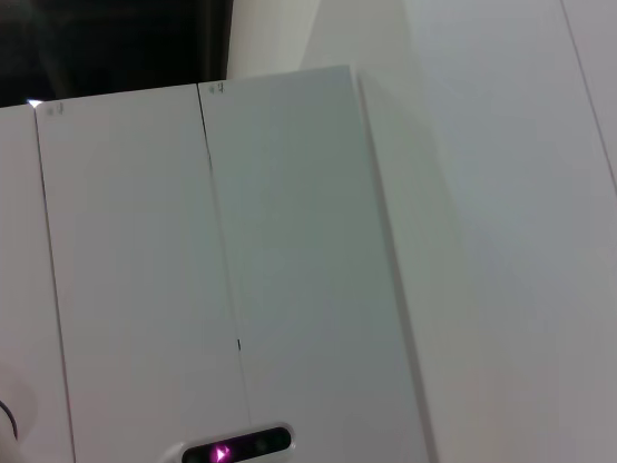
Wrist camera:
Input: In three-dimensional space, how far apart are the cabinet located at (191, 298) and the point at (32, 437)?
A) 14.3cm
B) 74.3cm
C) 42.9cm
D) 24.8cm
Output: C)
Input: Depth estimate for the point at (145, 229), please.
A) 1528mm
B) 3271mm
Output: A)
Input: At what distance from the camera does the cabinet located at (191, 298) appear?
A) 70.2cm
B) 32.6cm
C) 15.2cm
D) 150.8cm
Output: D)
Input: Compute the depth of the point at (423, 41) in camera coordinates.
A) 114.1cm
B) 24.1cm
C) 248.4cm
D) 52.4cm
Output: A)
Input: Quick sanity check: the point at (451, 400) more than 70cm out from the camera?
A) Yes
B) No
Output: A)
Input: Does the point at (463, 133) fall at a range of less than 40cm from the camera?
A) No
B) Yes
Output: A)
